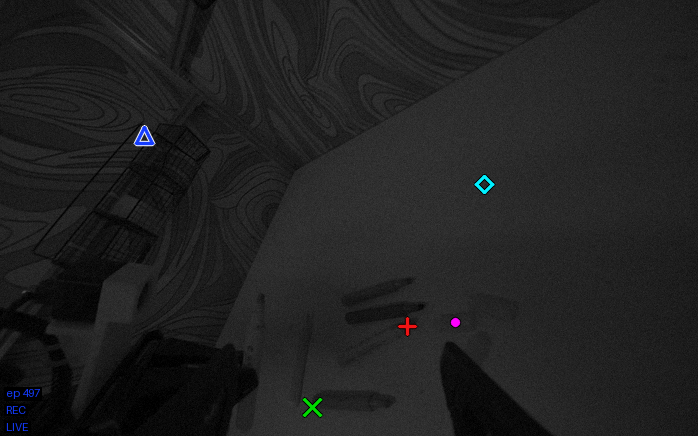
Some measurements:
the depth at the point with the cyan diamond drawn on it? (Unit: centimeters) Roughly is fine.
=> about 31 cm
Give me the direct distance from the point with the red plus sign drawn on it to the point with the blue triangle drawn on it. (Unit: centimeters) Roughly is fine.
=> about 78 cm
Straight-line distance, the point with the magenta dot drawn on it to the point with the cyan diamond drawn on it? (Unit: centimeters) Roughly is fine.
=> about 17 cm
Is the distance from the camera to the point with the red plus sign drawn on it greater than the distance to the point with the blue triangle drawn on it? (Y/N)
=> N
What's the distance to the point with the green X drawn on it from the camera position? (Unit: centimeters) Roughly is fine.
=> about 33 cm
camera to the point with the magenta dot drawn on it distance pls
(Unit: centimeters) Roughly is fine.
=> about 25 cm
